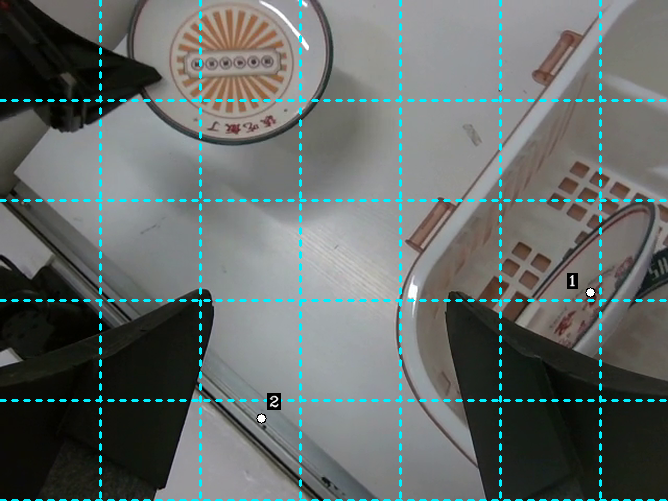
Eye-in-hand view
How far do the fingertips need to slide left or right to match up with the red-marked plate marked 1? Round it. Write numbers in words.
right by twenty centimetres
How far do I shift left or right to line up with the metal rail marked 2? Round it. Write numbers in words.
left by eight centimetres
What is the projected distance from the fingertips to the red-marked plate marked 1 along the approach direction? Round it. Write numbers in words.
ten centimetres
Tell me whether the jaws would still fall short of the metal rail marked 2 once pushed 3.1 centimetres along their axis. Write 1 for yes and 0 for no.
1
